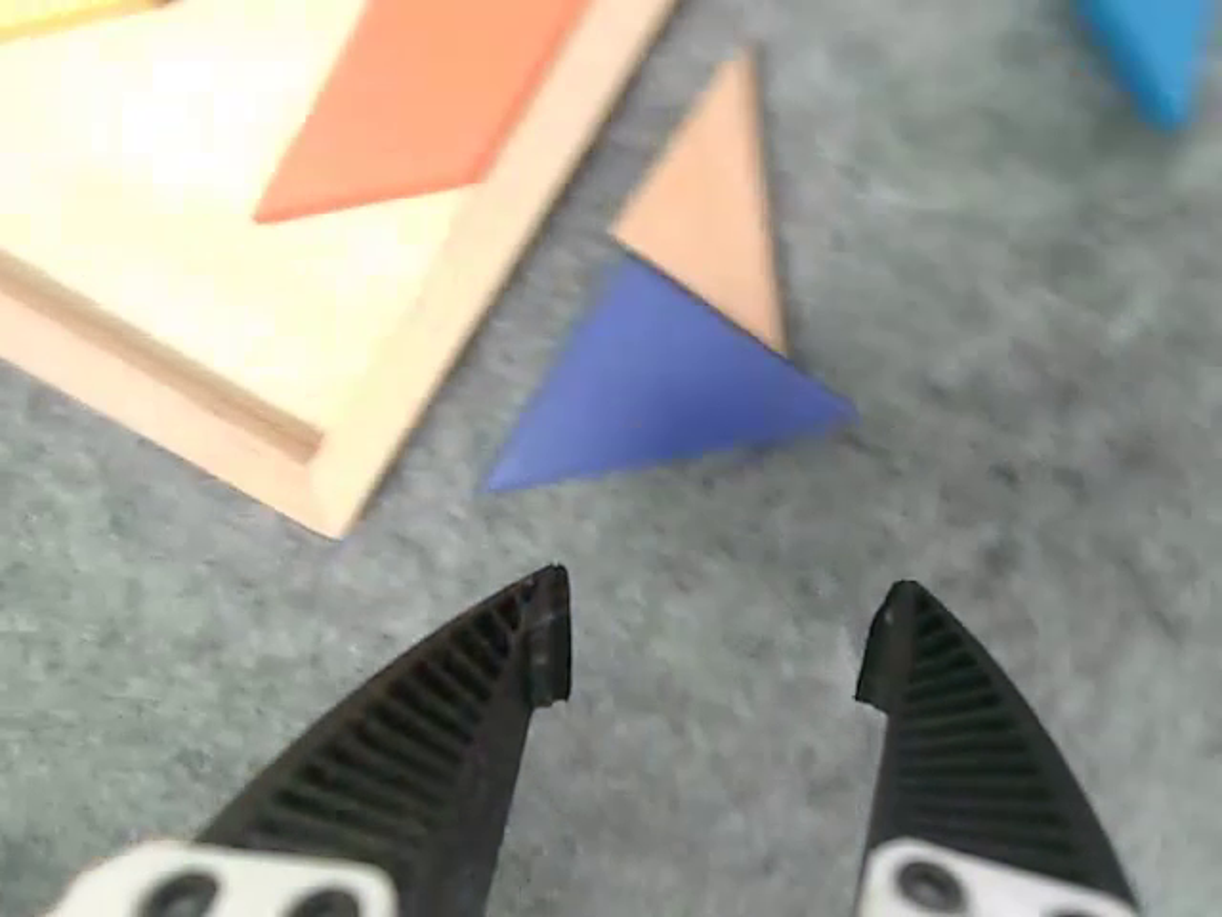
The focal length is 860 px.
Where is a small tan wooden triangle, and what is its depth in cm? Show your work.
Pixel: (713, 203)
Opposite edges: (618, 218), (769, 200)
Span in pixels = √((769 - 618)² + (218 - 200)²) = 152 px
Actual span ≈ 2.4 cm
Distance = focal length · actual span / span in pixels = 860 · 2.4 / 152 = 13.6 cm
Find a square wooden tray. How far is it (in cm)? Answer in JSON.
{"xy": [155, 411], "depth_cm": 13.7}
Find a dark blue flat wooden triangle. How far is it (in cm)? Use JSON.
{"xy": [650, 383], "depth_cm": 14.3}
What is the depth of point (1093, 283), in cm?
15.2
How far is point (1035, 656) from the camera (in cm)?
17.2
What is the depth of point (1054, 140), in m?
0.145
